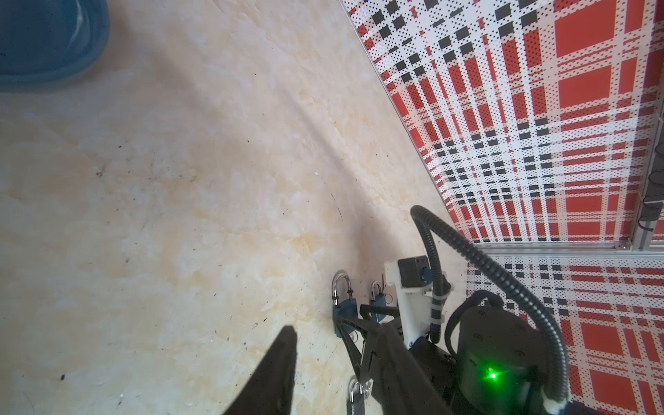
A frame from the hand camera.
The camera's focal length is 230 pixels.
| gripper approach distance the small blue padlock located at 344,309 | 0.18 m |
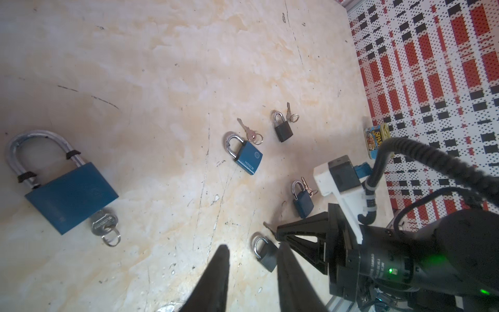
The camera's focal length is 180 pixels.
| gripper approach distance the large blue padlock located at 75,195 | 0.06 m |
